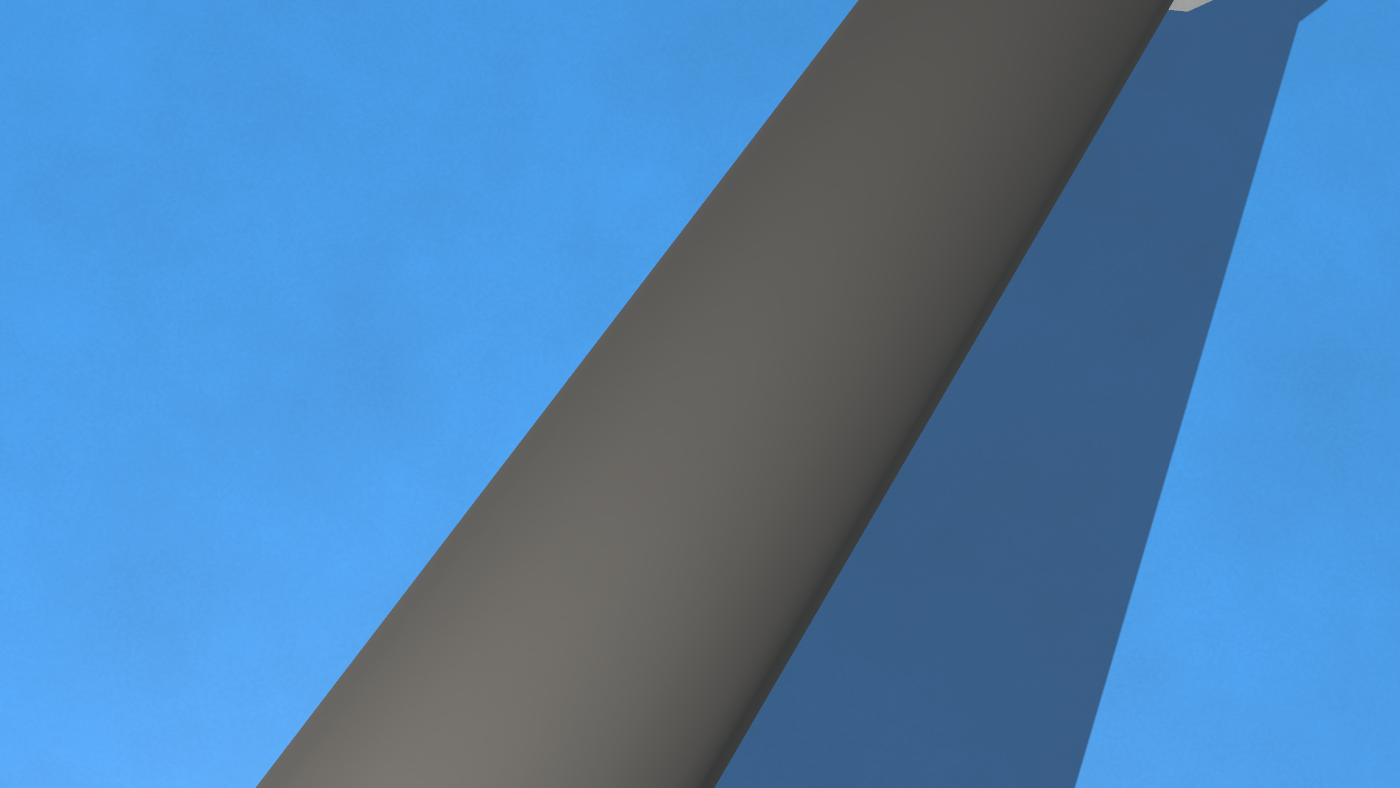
Of the surface at (958, 362) and the surface at (789, 686), the one farther from the camera is the surface at (789, 686).
The surface at (152, 341) appears at a camera distance of 0.76 meters.
The distance from the camera to the surface at (733, 519) is 0.44 meters.
From the lens, the surface at (1157, 753) is about 0.73 meters away.
